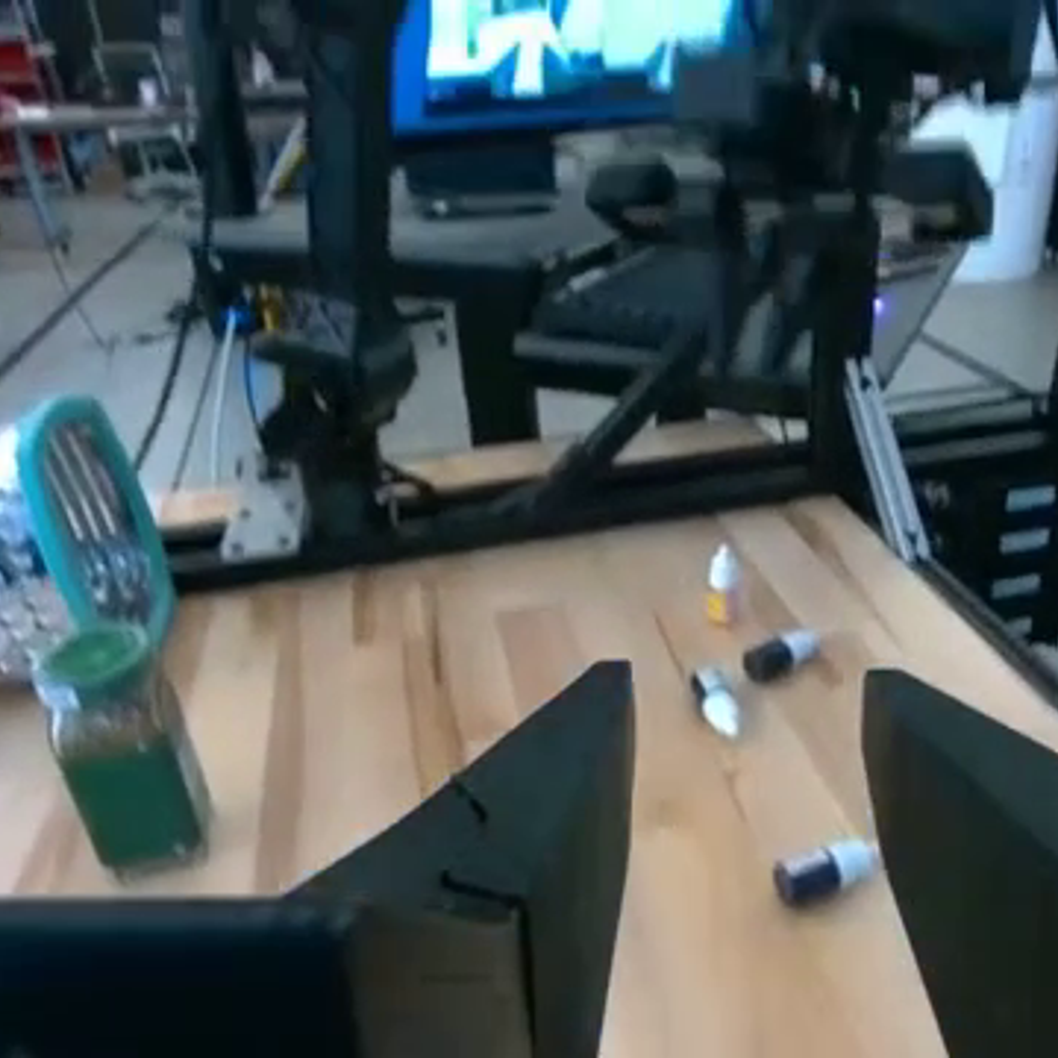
the bottle at 104,689 maximum length (centimetres) ... 11.2
viewer distance to the bottle at 104,689 (centimetres) ... 37.5
